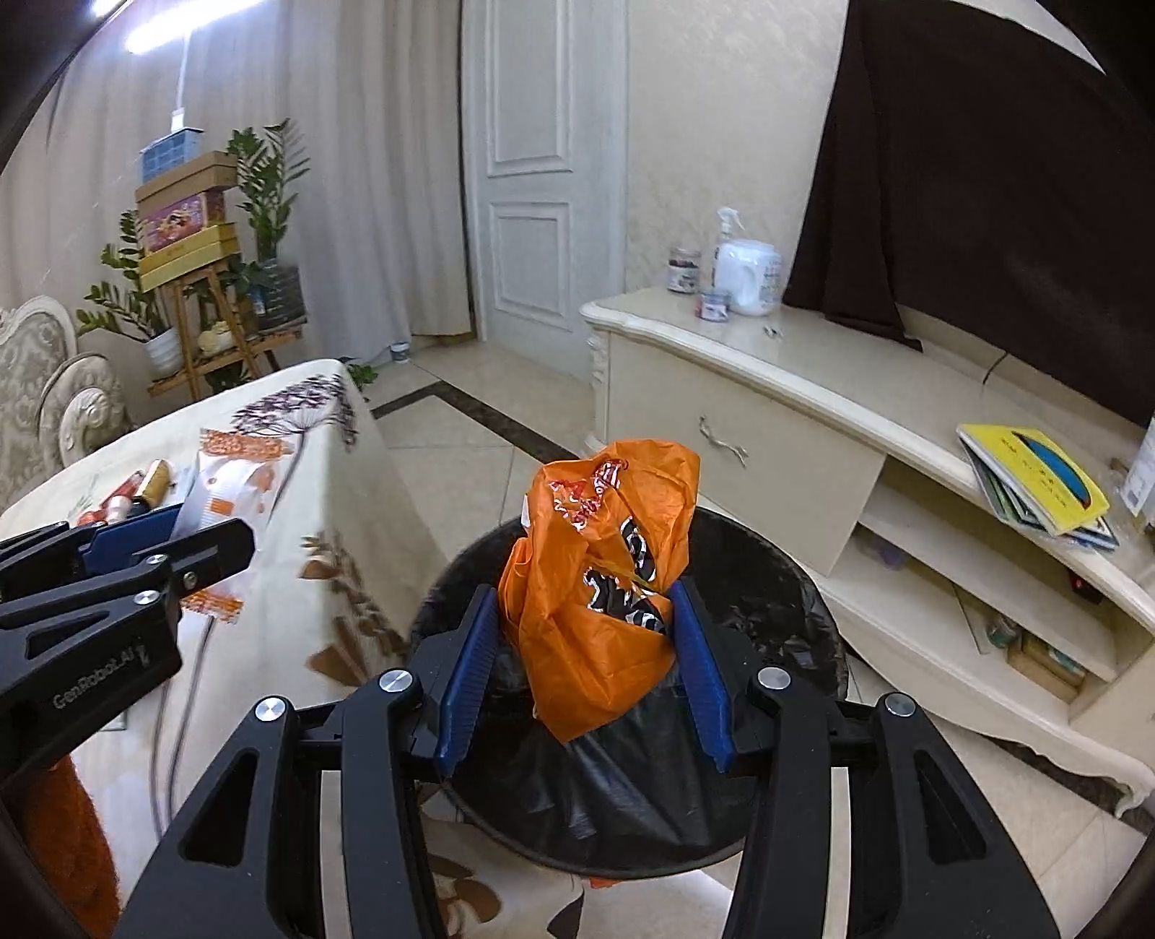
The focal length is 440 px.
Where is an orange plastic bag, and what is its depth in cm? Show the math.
Pixel: (583, 585)
Edge pixels: (502, 575), (667, 600)
Apparent span = sqrt((667 - 502)^2 + (600 - 575)^2) = 167 px
Physical span ≈ 4.4 cm
Depth = focal length * physical span / apparent span = 440 * 4.4 / 167 = 11.6 cm
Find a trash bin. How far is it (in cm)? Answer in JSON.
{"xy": [627, 800], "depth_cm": 20.5}
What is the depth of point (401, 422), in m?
1.543
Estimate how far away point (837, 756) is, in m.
0.059
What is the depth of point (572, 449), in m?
1.397
